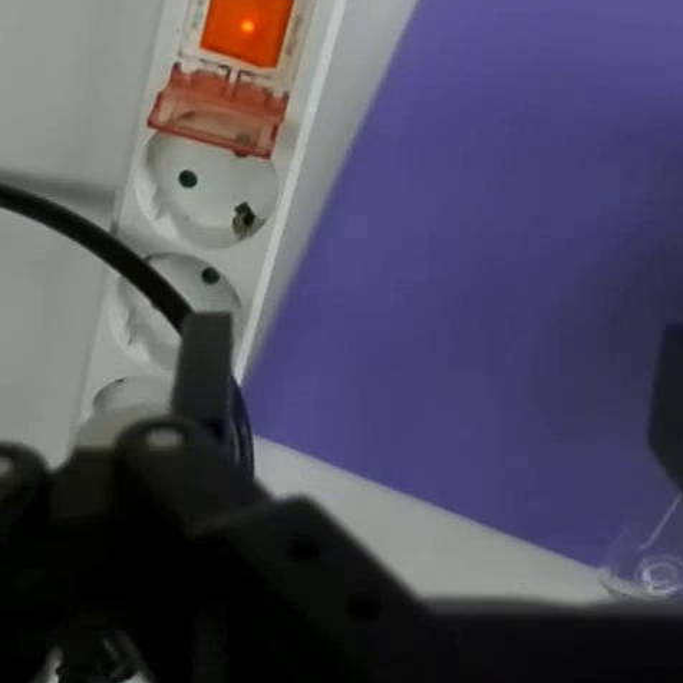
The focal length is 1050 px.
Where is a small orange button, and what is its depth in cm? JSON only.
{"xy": [248, 10], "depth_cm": 27.9}
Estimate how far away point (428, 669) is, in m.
0.077
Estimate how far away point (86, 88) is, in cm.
33.1
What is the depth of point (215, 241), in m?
0.305
